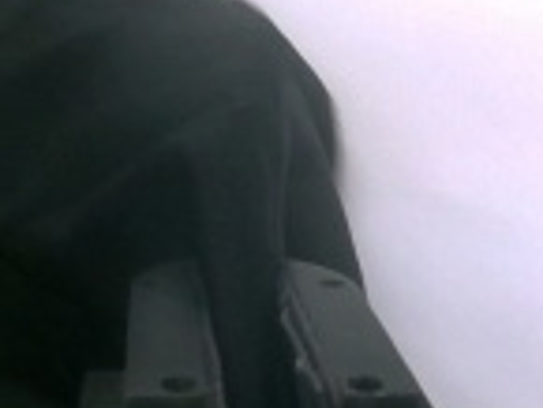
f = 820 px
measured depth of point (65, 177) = 147 mm.
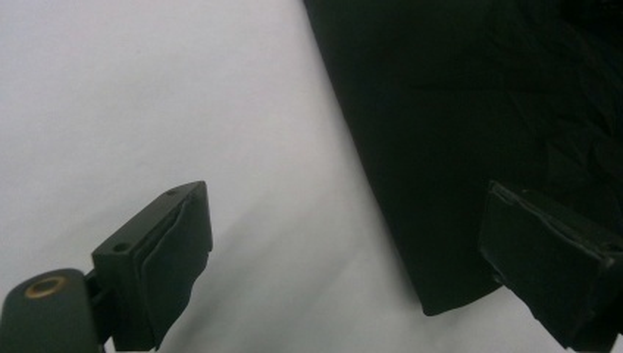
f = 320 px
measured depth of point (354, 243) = 135 mm.
